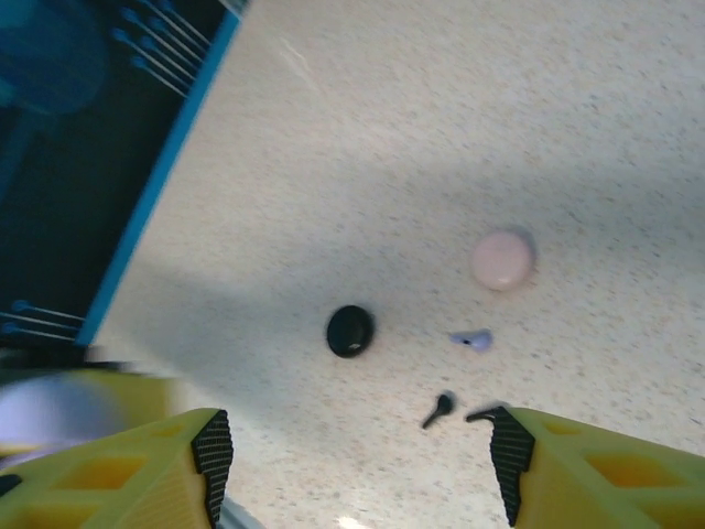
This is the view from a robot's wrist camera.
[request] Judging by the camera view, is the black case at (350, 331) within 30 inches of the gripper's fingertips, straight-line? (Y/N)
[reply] Y
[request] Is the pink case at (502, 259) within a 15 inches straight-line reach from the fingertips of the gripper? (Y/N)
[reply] Y
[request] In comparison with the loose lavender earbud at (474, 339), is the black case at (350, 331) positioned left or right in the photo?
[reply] left
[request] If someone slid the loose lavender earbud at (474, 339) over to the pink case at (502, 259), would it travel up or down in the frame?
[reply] up
